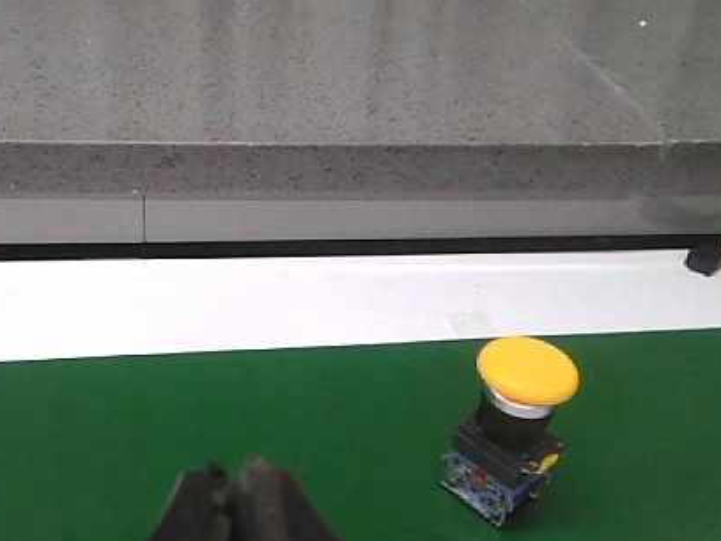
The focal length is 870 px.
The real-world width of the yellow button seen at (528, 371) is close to 1.4 inches.
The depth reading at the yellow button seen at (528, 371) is 13.6 inches.
